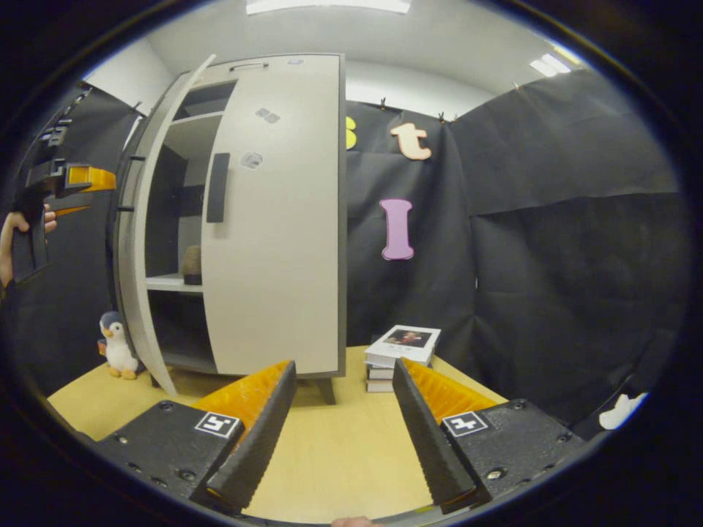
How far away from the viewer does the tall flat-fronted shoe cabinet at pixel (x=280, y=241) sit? 40.0 cm
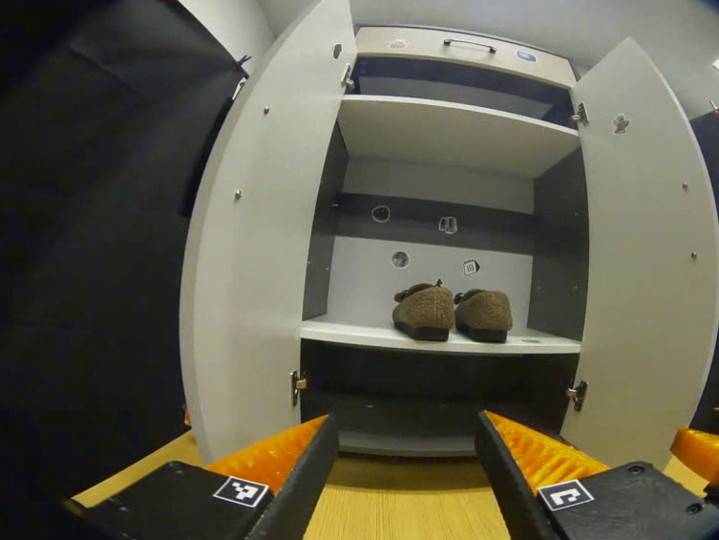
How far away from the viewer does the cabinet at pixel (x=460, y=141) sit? 55.4 cm
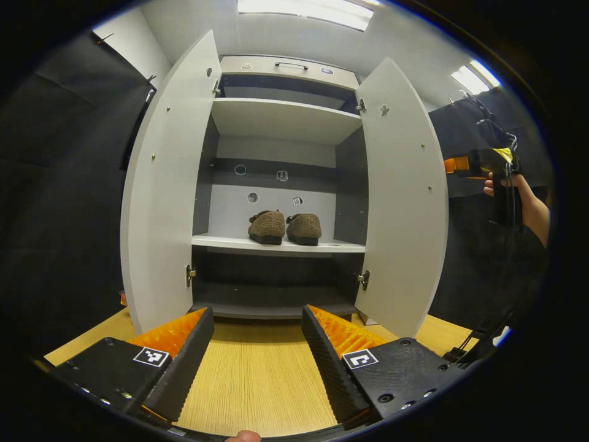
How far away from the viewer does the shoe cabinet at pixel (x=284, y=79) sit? 49.8 cm
